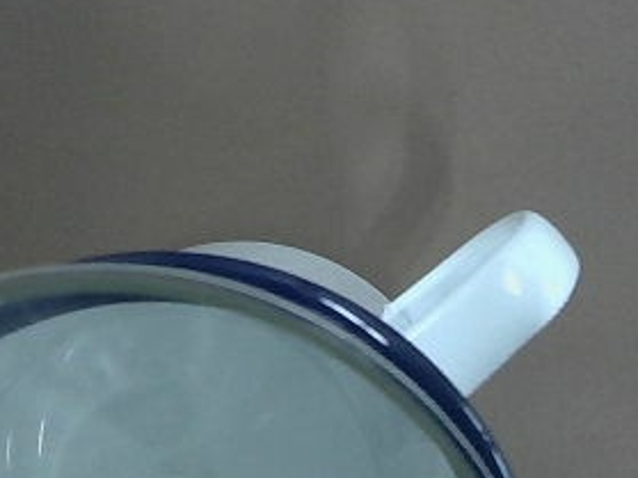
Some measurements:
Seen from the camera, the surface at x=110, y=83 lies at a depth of 0.251m.
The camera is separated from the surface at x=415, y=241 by 0.250m.
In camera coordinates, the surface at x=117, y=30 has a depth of 0.250m.
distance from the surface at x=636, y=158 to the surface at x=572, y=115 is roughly 0.018m
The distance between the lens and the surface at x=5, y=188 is 0.256m.
